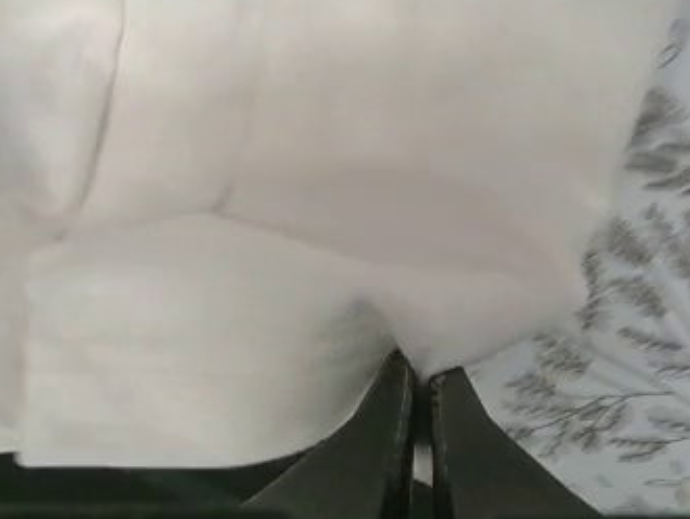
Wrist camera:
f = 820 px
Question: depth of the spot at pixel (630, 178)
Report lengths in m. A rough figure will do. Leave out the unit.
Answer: 0.20

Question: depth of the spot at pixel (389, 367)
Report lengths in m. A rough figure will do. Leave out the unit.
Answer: 0.13

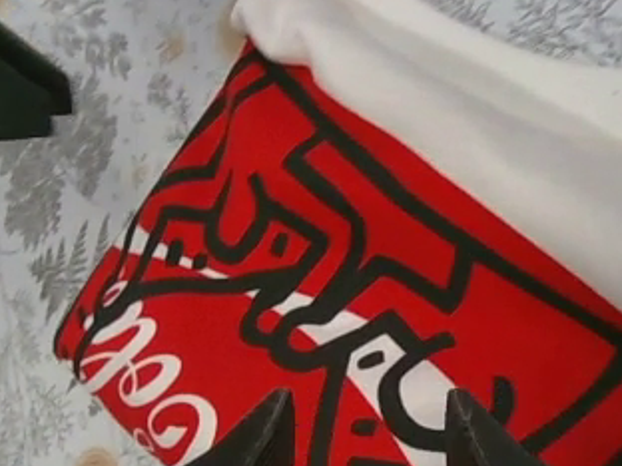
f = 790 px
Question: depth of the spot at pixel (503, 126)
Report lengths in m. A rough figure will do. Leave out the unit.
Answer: 0.24

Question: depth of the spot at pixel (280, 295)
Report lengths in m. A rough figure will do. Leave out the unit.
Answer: 0.29

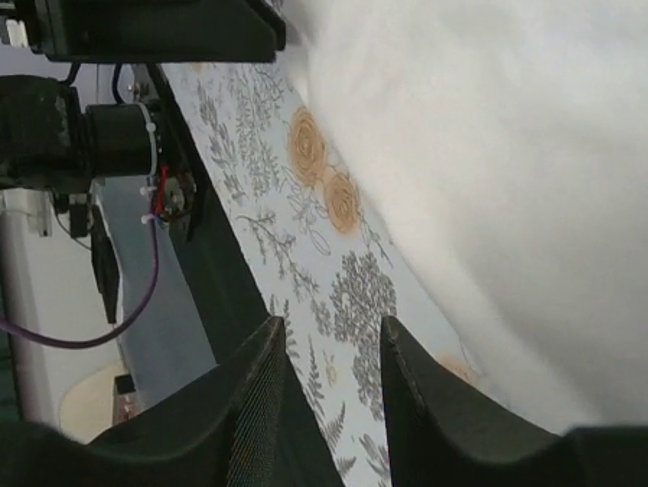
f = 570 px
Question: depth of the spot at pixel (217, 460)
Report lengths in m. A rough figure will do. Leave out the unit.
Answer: 0.07

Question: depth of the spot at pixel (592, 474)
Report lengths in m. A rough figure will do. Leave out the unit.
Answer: 0.03

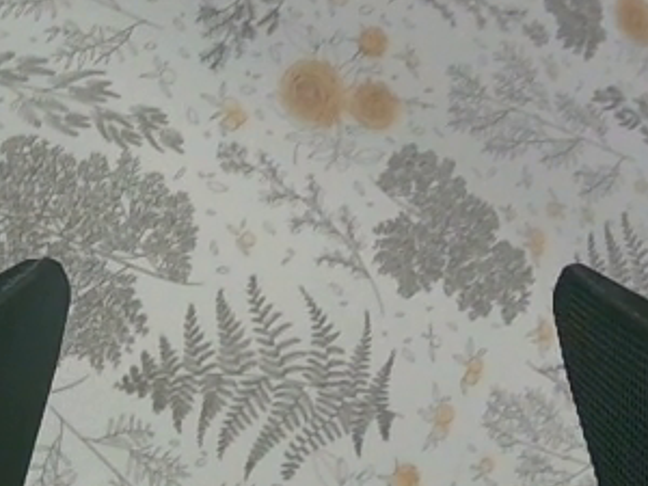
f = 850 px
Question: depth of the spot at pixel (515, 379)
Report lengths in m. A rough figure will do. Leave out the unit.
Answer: 0.52

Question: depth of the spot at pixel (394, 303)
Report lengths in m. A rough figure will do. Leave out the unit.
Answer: 0.49

